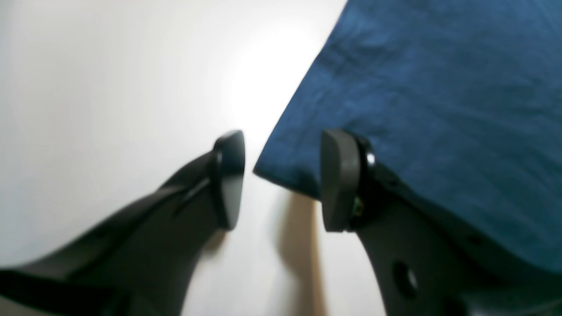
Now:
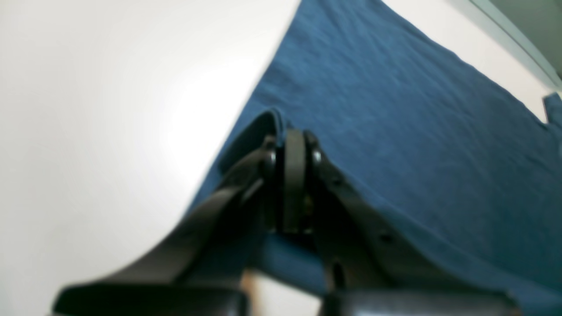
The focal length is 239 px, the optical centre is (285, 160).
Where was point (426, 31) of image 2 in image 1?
out of view
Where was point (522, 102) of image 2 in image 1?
out of view
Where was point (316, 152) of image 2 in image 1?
on the gripper
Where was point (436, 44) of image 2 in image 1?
out of view
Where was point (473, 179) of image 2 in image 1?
out of view
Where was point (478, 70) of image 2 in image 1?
out of view
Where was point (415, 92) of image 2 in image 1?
out of view
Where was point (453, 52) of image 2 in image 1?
out of view
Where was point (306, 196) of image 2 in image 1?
on the gripper
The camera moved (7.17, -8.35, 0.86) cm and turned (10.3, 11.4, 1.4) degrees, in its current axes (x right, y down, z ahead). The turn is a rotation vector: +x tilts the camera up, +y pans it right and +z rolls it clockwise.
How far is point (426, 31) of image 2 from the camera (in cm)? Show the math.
In image 1: out of view, so can't triangulate
Estimated depth: about 32.8 cm
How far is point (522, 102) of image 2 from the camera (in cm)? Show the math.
In image 1: out of view, so can't triangulate
Estimated depth: about 36.0 cm
